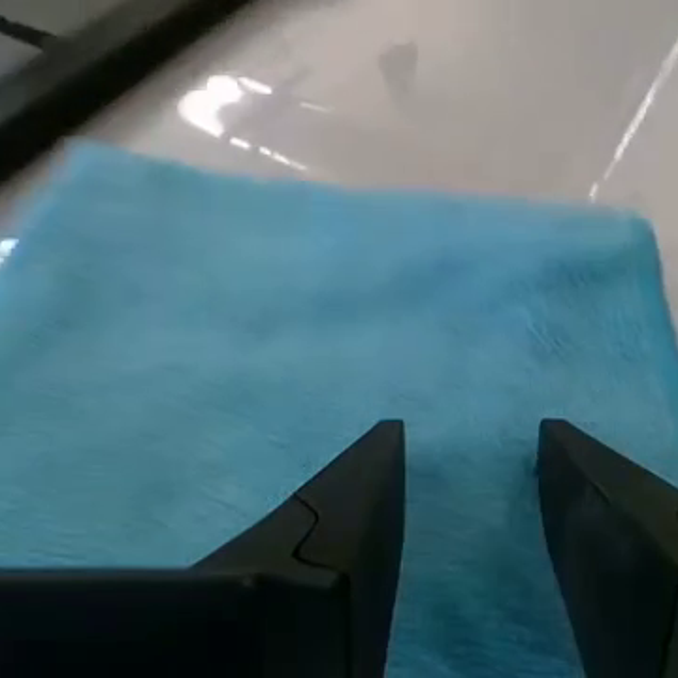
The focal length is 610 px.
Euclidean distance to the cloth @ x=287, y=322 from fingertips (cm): 5.5
